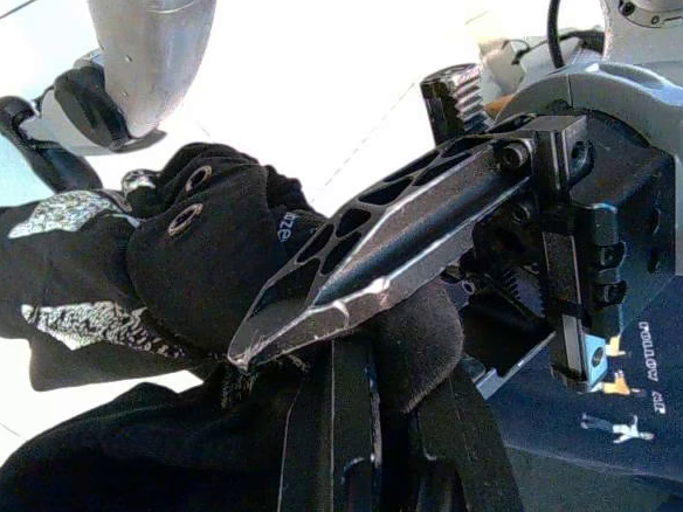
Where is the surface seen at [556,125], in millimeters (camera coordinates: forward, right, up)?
(97, 43, 26)

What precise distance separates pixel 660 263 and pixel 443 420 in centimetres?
7.7

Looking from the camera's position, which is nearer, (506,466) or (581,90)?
(506,466)

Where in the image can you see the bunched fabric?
(101, 264)

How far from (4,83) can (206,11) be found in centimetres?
48.3

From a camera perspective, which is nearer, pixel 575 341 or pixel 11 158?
pixel 575 341

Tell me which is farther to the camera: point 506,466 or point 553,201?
point 553,201

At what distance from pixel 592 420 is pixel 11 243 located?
2.148 feet

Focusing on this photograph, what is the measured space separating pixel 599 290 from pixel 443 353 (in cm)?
4.7

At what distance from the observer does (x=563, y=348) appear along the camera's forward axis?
4.88 inches

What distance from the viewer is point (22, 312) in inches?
10.25

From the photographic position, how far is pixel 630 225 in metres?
0.10

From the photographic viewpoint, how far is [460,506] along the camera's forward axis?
66mm

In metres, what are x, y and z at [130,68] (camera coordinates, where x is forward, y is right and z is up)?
(0.358, -0.161, 0.144)

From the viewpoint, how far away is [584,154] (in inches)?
3.96

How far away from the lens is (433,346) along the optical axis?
0.268 ft

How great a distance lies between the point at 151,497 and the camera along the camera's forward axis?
4.04 inches

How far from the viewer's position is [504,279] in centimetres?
12.7
